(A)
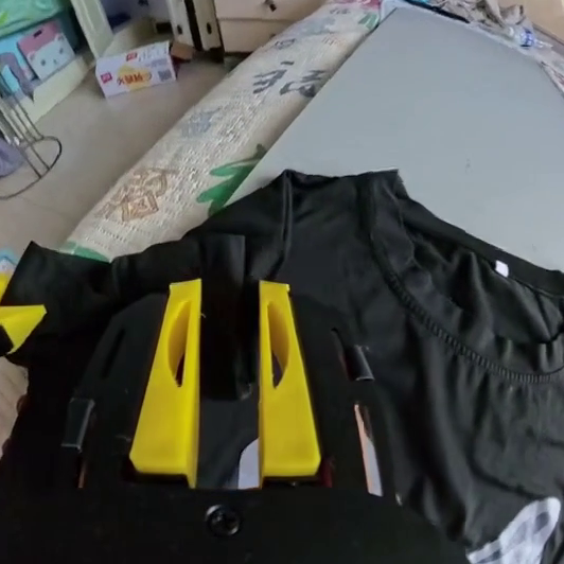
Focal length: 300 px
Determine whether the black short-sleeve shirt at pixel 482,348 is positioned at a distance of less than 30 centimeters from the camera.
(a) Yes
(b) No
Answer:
(a) Yes
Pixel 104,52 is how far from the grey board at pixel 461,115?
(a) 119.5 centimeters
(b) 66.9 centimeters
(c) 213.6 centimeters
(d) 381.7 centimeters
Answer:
(c) 213.6 centimeters
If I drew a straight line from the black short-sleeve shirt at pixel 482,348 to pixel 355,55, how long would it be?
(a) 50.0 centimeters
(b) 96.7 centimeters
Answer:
(a) 50.0 centimeters
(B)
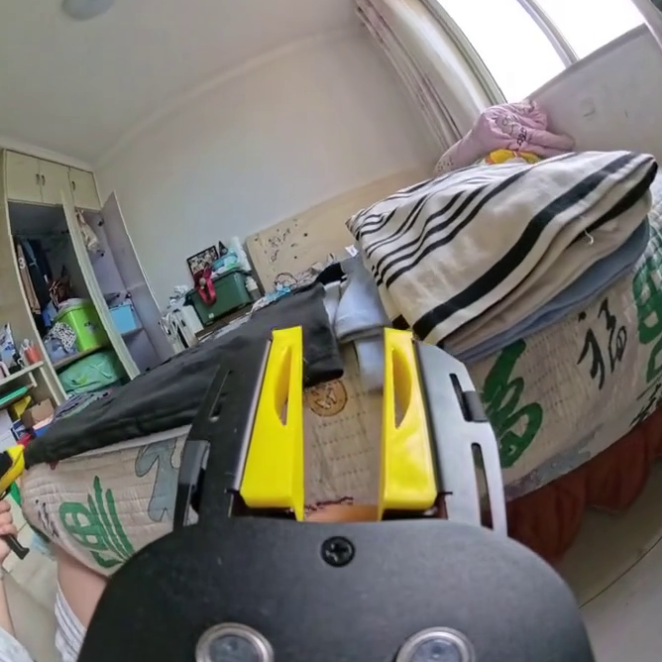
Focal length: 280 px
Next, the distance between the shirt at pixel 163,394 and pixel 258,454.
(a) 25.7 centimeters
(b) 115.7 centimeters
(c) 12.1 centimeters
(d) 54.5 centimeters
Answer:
(a) 25.7 centimeters
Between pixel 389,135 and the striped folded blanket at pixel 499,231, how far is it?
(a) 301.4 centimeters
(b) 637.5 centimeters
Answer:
(a) 301.4 centimeters
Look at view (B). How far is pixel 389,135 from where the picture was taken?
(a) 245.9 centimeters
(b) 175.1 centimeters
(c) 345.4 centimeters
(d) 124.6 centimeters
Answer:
(a) 245.9 centimeters
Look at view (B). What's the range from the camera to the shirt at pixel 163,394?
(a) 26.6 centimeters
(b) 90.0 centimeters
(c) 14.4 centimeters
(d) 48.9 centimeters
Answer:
(a) 26.6 centimeters
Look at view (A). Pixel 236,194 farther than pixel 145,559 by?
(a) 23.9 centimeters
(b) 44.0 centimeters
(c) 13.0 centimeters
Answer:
(a) 23.9 centimeters
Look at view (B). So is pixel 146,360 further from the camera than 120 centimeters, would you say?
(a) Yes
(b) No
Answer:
(a) Yes
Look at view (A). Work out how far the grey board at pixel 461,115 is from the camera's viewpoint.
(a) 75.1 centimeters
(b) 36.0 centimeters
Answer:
(b) 36.0 centimeters
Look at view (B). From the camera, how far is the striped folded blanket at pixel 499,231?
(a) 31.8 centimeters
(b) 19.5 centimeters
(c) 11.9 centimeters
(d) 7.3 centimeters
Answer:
(b) 19.5 centimeters
